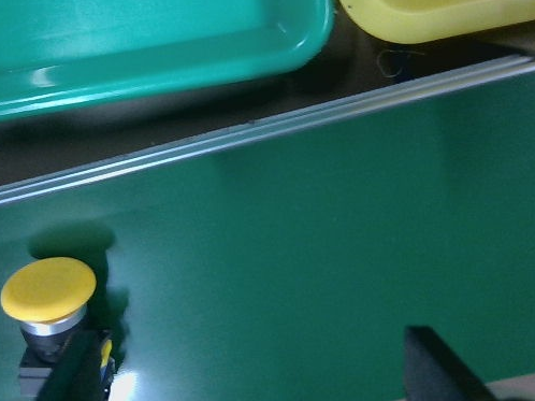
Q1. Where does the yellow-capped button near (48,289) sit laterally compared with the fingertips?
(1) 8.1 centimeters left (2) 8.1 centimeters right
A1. 1

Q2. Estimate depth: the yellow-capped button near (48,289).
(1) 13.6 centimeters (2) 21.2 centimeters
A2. 2

